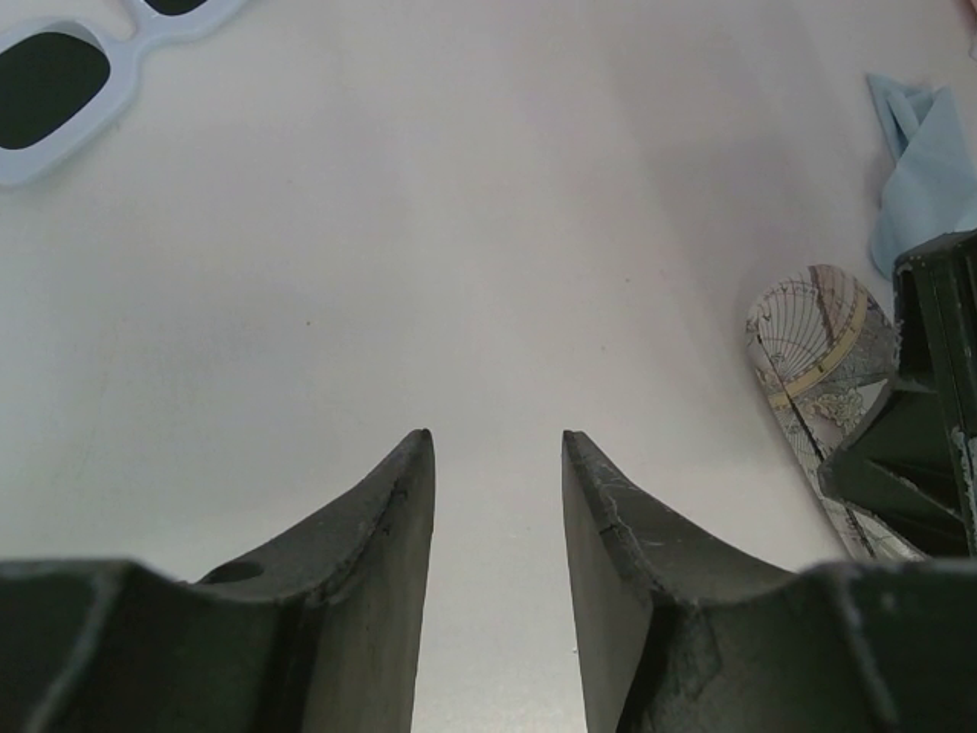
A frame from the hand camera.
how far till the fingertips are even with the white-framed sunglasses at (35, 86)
Something like 5.4in.
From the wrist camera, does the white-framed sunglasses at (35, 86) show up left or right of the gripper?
Looks like left.
